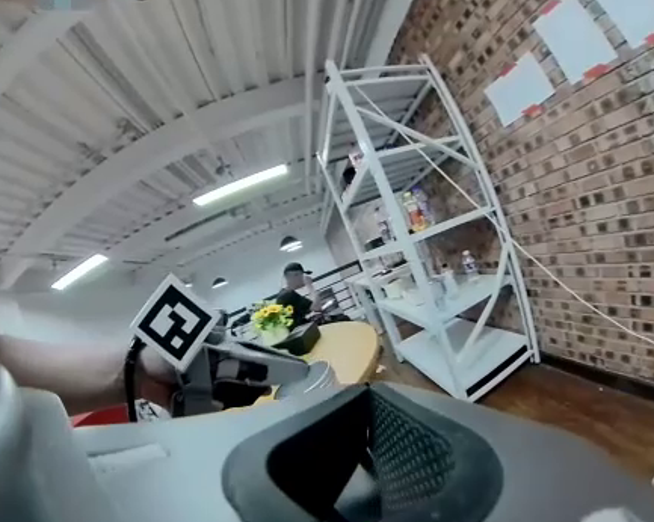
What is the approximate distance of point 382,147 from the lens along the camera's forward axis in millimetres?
1760

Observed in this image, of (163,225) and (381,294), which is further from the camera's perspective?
(163,225)

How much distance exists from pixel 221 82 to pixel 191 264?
383.3cm

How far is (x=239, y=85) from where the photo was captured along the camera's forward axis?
5.821ft

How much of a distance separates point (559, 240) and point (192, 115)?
276.2 centimetres

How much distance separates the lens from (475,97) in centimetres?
79.7

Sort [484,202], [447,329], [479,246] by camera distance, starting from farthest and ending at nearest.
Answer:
[447,329] → [479,246] → [484,202]

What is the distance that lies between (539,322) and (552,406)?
0.443 meters

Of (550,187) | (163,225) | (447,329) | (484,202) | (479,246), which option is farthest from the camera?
(163,225)

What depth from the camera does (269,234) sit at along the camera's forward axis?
185.19 inches

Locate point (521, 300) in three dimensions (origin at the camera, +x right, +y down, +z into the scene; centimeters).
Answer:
(100.2, 20.5, 89.6)

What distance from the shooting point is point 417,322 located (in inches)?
41.23

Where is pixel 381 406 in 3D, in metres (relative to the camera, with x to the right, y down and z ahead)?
(0.022, 0.065, 0.087)

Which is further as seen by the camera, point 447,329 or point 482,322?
point 447,329

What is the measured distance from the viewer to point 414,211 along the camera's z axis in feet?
3.153

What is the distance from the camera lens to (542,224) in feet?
2.296

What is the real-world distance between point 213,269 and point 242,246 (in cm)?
76.3

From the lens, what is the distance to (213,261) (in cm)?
461.1

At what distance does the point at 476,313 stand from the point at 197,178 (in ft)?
11.621

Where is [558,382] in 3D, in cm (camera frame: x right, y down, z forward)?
(110.9, 60.8, 66.7)

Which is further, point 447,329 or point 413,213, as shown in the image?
point 447,329

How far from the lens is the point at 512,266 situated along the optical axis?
2.954ft

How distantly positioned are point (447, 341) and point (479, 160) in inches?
35.03
